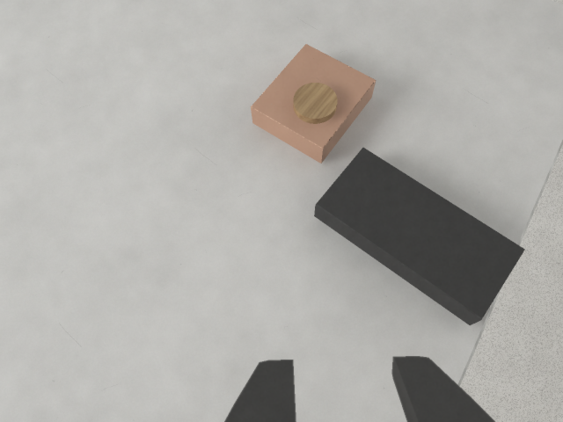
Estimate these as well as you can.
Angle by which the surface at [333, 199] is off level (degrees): 0 degrees
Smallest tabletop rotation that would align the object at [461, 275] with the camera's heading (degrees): 48 degrees
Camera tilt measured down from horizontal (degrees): 66 degrees
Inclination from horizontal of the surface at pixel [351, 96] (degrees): 0 degrees
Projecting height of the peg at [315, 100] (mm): 7mm
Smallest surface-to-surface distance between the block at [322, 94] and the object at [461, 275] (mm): 22mm
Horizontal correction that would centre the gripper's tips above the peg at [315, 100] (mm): 207mm
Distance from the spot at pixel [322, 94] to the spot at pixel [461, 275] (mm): 163mm
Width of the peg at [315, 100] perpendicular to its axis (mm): 33mm
